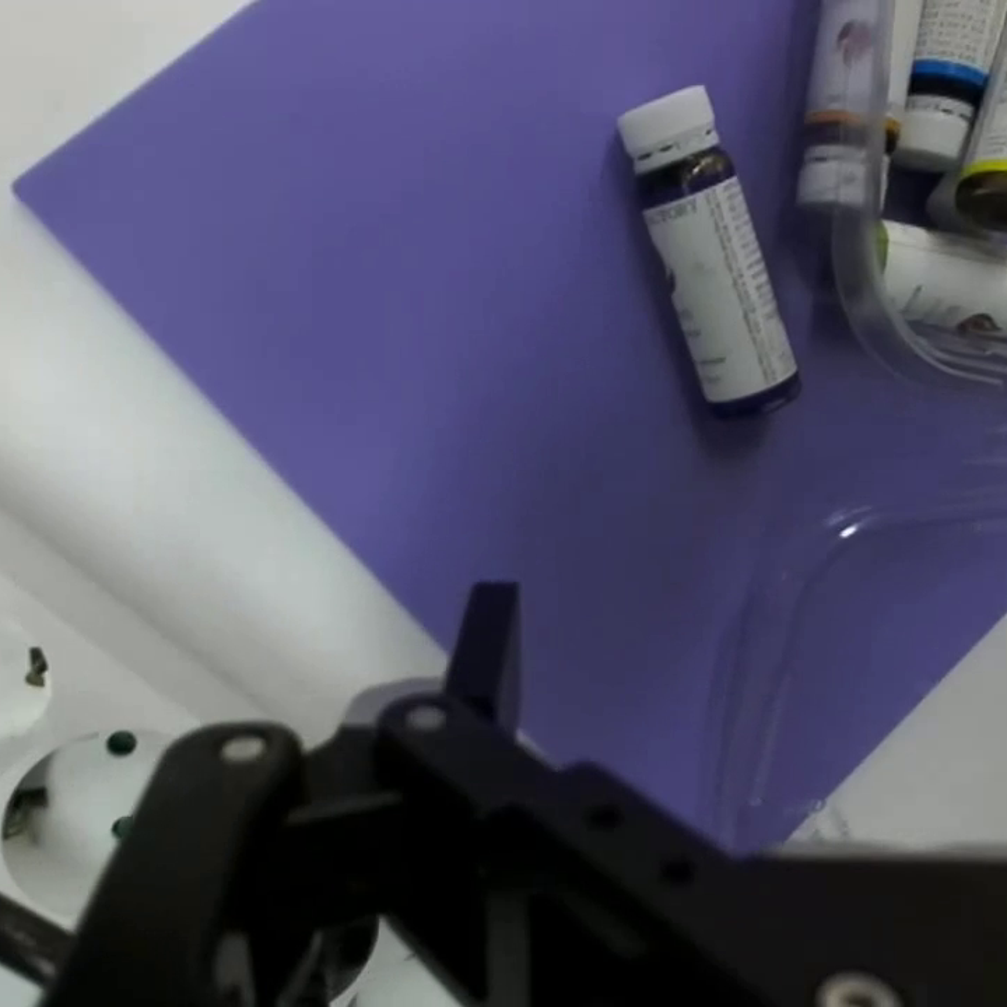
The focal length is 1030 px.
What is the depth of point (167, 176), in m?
0.215
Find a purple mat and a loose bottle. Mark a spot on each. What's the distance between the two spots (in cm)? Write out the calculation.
Purple mat: pixel (379, 251), depth ≈ 23.4 cm
Loose bottle: pixel (708, 259), depth ≈ 23.9 cm
Gap in the image plane ≈ 7.5 cm
Depth gap = 23.9 − 23.4 = 0.5 cm
Total distance = √(gap in the image plane² + depth gap²) = √(7.5² + 0.5²) = 7.5 cm
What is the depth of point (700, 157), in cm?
23.5
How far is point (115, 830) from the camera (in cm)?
21.7
